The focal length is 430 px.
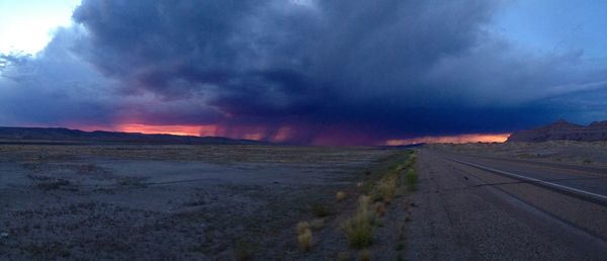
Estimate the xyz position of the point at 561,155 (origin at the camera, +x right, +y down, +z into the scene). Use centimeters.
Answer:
(3816, 366, 6312)

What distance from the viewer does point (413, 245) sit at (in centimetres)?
952

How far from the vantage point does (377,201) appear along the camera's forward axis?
57.0 ft

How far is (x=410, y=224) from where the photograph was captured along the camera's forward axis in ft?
39.3

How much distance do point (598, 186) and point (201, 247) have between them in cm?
1640

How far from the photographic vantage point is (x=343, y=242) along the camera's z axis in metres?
11.2

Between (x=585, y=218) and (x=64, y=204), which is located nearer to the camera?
(x=585, y=218)

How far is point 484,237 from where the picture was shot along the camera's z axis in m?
9.52

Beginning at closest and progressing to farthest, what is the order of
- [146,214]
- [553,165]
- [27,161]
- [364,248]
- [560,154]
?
[364,248] < [146,214] < [553,165] < [27,161] < [560,154]

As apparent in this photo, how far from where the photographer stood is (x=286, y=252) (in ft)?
37.7

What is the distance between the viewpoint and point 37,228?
44.5ft

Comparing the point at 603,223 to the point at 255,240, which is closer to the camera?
the point at 603,223

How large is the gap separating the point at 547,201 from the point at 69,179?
2702 cm

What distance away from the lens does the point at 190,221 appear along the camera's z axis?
1605cm

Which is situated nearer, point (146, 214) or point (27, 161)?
point (146, 214)

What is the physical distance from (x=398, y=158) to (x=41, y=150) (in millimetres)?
62837

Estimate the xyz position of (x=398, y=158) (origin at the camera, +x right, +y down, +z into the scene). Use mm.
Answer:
(16192, 4762, 73188)

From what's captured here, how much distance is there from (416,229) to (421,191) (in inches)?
348

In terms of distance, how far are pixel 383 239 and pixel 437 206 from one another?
184 inches

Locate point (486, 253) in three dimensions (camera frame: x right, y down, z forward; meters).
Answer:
(3.51, 2.36, 8.21)

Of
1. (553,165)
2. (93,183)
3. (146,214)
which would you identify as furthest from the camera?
(553,165)

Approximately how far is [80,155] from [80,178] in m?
36.1

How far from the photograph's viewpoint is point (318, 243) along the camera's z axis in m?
11.8
